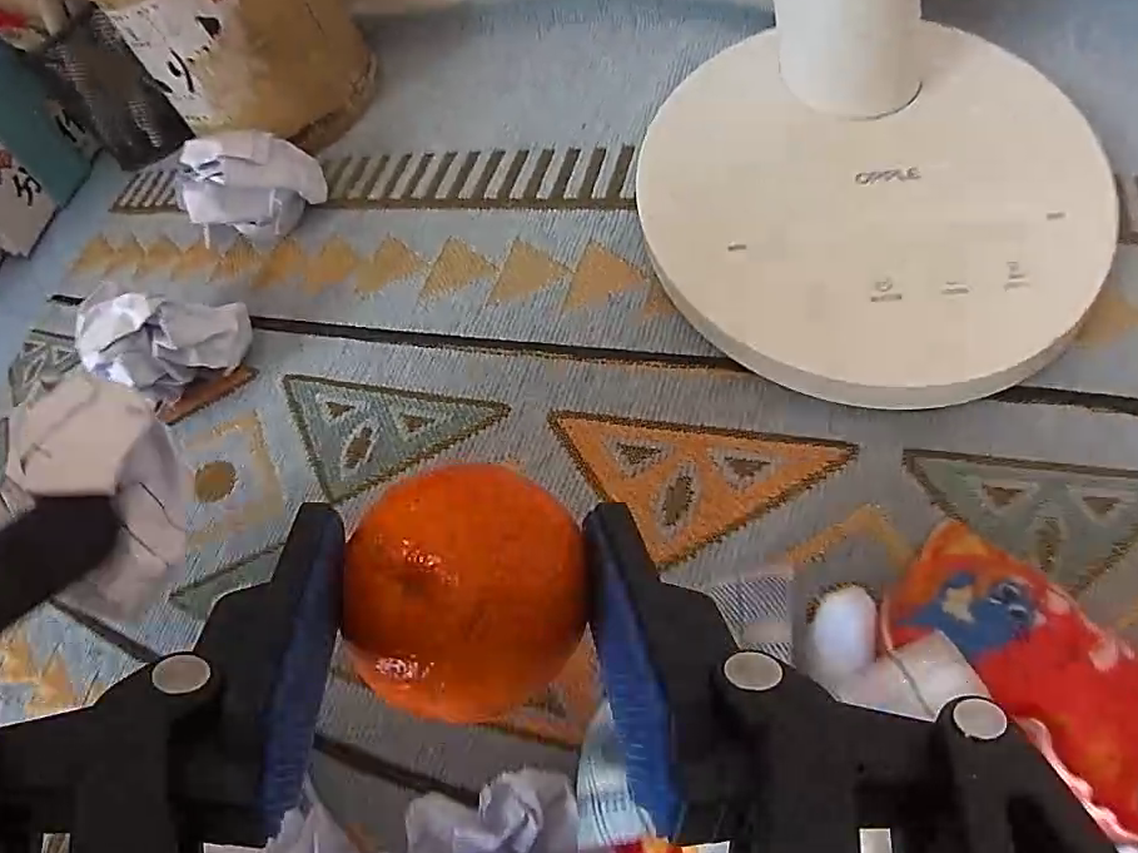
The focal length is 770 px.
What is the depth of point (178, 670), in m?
0.079
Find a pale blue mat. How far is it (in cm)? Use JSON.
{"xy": [699, 431], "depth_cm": 19.8}
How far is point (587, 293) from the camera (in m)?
0.239
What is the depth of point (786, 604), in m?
0.145
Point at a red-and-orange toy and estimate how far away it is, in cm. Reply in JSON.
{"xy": [1034, 668], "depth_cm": 10.6}
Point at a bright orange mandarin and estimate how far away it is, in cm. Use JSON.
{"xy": [462, 589], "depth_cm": 10.3}
